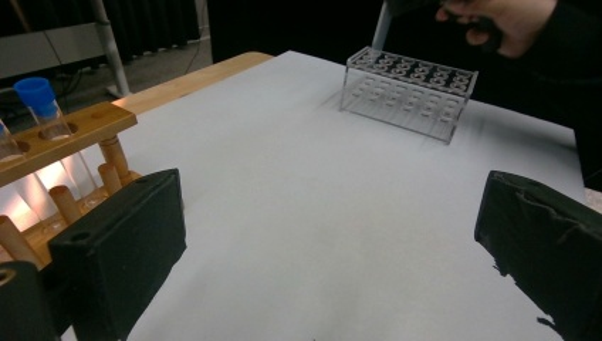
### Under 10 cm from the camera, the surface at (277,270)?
no

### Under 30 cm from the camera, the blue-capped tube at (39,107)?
yes

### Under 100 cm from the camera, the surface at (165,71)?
no

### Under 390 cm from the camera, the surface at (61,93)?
yes

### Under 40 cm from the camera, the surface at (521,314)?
yes

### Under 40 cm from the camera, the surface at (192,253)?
yes

